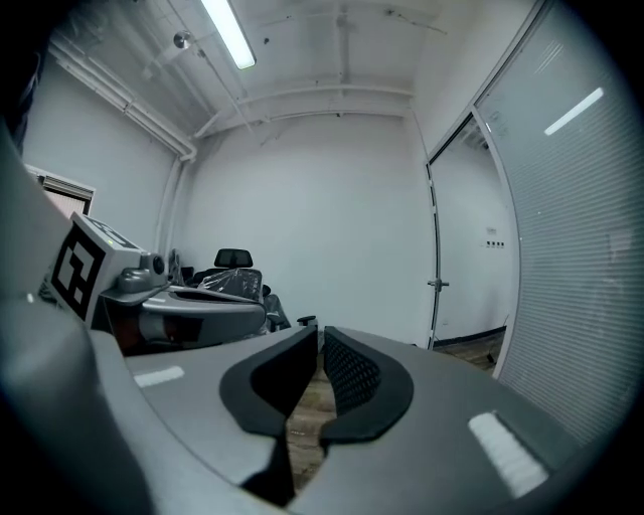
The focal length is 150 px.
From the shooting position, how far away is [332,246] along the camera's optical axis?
171.1cm

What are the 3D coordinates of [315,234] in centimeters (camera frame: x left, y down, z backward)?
(9.4, -23.8, -174.4)

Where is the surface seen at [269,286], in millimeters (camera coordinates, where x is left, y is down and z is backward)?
(667, 377, -1786)

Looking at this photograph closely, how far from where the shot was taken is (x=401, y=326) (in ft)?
5.12

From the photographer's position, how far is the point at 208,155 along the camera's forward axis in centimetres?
199.8

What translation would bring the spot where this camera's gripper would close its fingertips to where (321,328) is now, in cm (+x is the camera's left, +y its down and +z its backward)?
(1.8, 80.6, -158.1)

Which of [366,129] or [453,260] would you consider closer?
[453,260]

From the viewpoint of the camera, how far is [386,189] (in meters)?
1.65

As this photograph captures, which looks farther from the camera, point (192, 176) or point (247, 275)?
point (192, 176)

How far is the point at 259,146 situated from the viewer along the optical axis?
6.234 feet

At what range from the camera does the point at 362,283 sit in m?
1.65

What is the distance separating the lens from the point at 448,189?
3.632 ft

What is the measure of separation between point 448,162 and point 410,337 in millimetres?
1898

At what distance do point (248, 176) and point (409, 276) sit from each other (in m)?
2.46

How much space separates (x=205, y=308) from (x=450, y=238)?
64.74 inches

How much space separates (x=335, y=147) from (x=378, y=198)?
916 mm

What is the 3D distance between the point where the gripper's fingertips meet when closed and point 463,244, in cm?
145.1

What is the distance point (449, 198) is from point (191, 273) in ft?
10.95

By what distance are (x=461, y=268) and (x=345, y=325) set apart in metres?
1.30

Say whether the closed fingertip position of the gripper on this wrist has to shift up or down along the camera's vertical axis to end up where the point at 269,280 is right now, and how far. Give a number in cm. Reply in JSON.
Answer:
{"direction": "down", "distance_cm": 25.0}

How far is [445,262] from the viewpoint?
4.022 ft

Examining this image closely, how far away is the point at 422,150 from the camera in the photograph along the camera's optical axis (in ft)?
4.45

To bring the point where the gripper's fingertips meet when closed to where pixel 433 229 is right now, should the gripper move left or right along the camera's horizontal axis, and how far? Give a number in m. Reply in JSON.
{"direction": "right", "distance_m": 1.125}

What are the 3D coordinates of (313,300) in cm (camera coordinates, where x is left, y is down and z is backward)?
(11.8, 51.9, -171.5)
